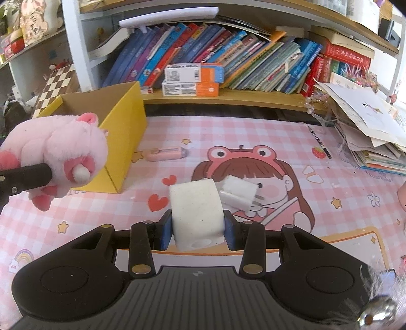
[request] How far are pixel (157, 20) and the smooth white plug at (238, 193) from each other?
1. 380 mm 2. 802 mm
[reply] 1
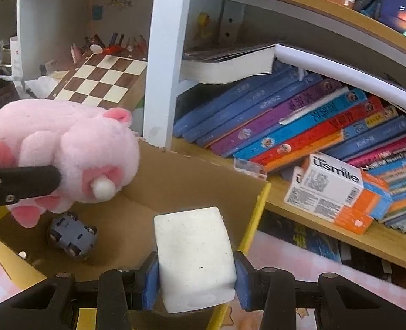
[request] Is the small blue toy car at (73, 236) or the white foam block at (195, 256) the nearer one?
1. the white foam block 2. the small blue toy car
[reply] 1
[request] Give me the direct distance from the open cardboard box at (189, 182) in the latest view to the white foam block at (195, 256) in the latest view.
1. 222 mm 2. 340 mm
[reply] 1
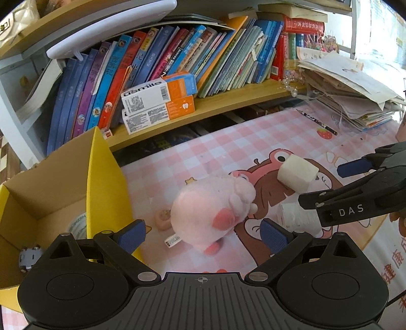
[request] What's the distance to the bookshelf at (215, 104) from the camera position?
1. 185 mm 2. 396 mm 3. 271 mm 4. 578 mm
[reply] 2
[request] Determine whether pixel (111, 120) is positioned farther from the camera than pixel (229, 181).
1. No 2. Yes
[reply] 2
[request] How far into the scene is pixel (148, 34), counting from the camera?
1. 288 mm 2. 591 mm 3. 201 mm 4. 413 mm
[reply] 1
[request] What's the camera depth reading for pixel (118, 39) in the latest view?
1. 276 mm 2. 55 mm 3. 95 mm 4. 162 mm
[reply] 1
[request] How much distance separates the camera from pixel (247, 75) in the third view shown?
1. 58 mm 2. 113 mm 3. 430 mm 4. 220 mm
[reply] 3
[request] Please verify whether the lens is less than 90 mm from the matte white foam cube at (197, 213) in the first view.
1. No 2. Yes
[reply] 1
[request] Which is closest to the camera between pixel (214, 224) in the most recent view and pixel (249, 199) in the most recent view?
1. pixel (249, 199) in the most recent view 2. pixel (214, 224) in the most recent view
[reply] 2
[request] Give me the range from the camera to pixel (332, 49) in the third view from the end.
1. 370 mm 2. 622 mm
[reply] 1
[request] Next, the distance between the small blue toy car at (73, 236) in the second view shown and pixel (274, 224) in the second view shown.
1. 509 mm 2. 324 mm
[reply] 2
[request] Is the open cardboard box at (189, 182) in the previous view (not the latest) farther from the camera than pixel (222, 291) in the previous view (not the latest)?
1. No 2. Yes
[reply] 2
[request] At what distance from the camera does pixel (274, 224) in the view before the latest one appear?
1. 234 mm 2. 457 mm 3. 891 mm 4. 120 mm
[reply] 2
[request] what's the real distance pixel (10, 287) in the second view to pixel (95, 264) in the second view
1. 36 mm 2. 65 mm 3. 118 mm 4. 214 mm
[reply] 3
